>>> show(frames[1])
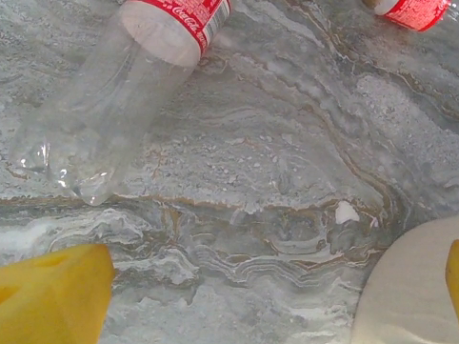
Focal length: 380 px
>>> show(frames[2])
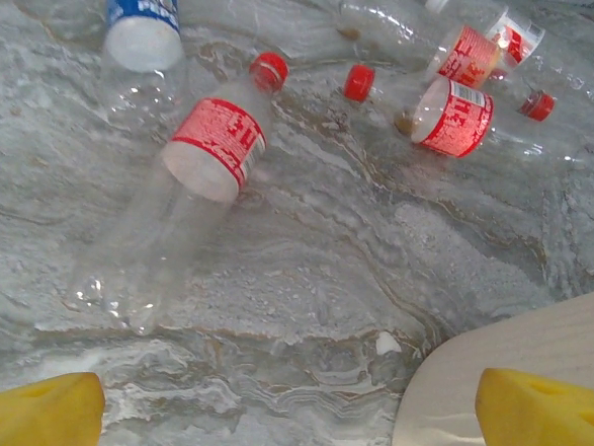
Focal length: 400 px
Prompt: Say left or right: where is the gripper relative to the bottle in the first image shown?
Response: right

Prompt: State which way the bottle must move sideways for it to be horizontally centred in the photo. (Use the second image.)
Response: right

